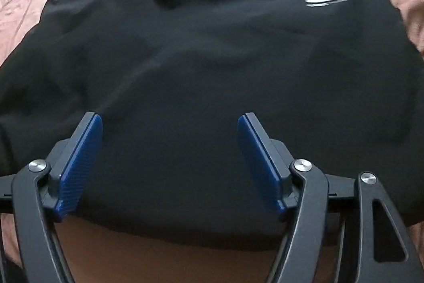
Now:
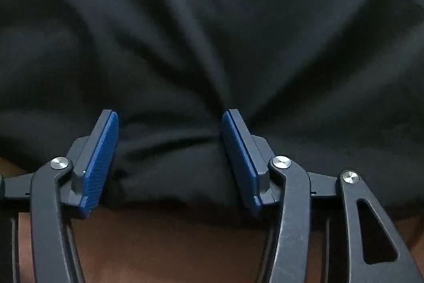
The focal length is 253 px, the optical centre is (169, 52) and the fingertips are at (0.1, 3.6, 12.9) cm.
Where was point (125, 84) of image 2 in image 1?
[128, 145]
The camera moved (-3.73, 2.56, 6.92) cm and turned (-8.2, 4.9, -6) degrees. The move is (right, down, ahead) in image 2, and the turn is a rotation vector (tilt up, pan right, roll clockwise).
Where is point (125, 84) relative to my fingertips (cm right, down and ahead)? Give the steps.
Match in image 1: (128, 145)
Lens distortion: too large to triangulate
Depth by eye ≈ 13.2 cm
Right of the camera = (x − centre x) × depth / focal length = (125 − 169) × 13.2 / 253 = -2.3 cm
Down from the camera = (y − centre y) × depth / focal length = (84 − 52) × 13.2 / 253 = 1.7 cm
Offset = (right, down, depth) − fingertips = (-2.3, 1.7, 13.2) − (0.1, 3.6, 12.9) = (-2.4, -1.9, 0.3) cm
Between the fingers? no
